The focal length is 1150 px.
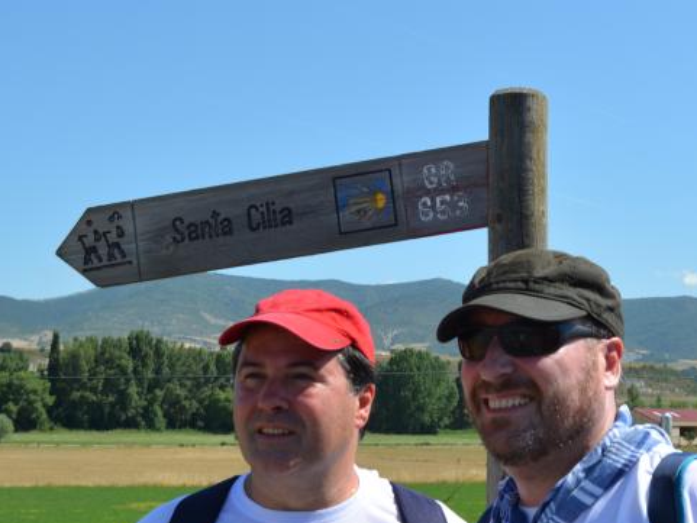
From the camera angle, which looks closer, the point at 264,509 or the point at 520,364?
the point at 520,364

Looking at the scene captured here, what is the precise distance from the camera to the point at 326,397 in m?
2.79

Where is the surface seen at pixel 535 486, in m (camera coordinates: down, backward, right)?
(0.45, -2.30, 0.38)

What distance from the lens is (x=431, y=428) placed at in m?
77.6

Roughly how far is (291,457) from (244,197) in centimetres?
131

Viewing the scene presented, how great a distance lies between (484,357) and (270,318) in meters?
0.61

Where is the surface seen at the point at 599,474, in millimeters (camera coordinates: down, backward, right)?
(401, -2134, 472)

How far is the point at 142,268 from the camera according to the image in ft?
12.8

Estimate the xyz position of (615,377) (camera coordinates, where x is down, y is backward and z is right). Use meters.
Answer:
(0.25, -2.42, 0.57)

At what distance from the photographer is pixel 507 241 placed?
341cm

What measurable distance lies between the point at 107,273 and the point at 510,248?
1.40 metres

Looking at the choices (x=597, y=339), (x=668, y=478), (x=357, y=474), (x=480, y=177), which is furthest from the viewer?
(x=480, y=177)

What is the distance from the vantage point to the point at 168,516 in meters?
2.78

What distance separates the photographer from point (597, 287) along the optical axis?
2405 mm

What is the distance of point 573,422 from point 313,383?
2.41 feet

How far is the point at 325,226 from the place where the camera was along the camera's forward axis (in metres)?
3.74

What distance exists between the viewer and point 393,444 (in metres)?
71.6

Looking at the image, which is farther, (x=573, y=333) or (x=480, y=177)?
(x=480, y=177)

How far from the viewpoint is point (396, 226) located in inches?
145

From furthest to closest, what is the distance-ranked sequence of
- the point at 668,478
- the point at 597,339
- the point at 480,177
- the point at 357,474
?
the point at 480,177 > the point at 357,474 > the point at 597,339 > the point at 668,478

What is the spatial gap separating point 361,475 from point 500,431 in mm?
671

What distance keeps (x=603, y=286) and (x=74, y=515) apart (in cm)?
3450

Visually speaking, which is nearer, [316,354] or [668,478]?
[668,478]
